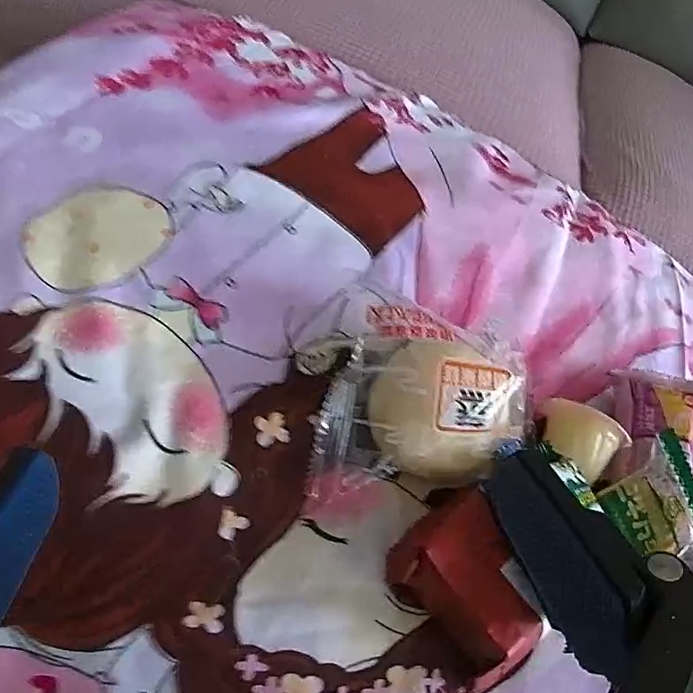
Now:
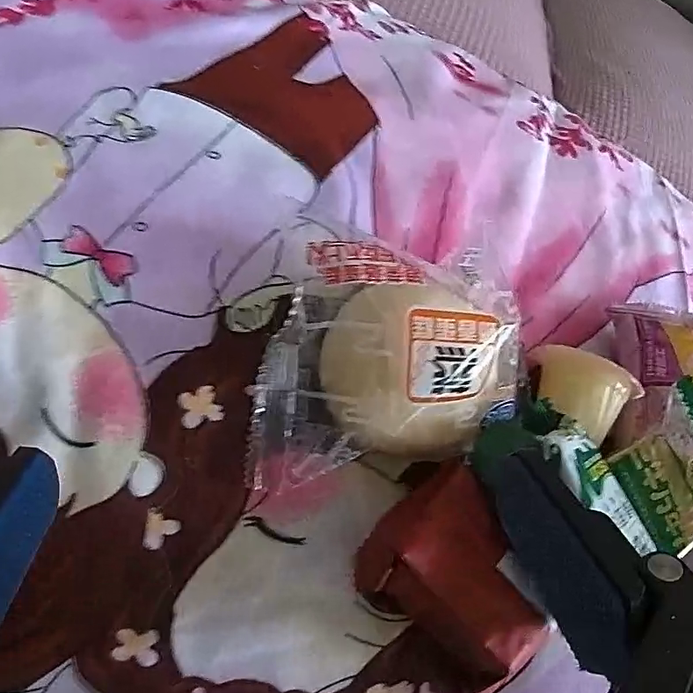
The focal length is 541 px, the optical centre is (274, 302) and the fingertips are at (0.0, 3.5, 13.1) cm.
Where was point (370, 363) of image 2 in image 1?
[409, 399]
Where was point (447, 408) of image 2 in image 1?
[466, 438]
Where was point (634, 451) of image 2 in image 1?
[619, 487]
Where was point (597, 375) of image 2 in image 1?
[592, 424]
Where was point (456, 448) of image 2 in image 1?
[472, 475]
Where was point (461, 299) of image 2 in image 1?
[482, 356]
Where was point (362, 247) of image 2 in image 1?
[409, 311]
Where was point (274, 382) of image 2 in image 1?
[334, 411]
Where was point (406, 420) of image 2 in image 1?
[434, 445]
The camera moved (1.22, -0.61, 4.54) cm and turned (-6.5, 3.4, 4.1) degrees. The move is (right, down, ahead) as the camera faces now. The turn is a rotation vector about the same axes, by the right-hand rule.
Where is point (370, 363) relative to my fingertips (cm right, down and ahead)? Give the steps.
Match in image 1: (409, 399)
Lens distortion: too large to triangulate
Depth by eye ~ 13.9 cm
Right of the camera = (x - centre x) * depth / focal length = (370 - 274) * 13.9 / 541 = 2.5 cm
Down from the camera = (y - centre y) * depth / focal length = (363 - 302) * 13.9 / 541 = 1.6 cm
From the fingertips = (right, down, depth) - fingertips = (2.5, 1.6, 13.9) - (0.0, 3.5, 13.1) = (2.5, -1.9, 0.8) cm
Would the fingertips close on that exact spot? maybe
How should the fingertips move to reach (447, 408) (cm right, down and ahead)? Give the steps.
Match in image 1: (466, 438)
Lens distortion: too large to triangulate
Depth by eye ~ 14.2 cm
Right of the camera ~ 4.8 cm
Down from the camera ~ 2.9 cm
From the fingertips = (right, down, depth) - fingertips = (4.8, 2.9, 14.2) - (0.0, 3.5, 13.1) = (4.8, -0.6, 1.1) cm
Would the fingertips close on that exact spot? maybe
